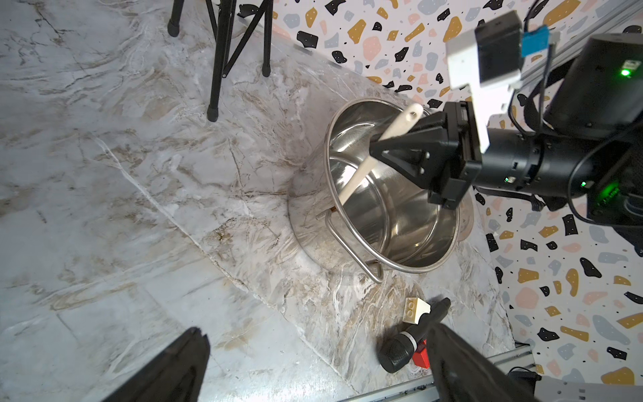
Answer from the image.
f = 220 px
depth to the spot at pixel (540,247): 65 centimeters
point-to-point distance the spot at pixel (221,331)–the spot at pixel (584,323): 85 centimeters
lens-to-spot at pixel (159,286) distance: 30 centimeters
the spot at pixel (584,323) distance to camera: 56 centimeters
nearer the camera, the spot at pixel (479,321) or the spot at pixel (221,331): The spot at pixel (221,331)
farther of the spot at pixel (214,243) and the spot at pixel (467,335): The spot at pixel (467,335)
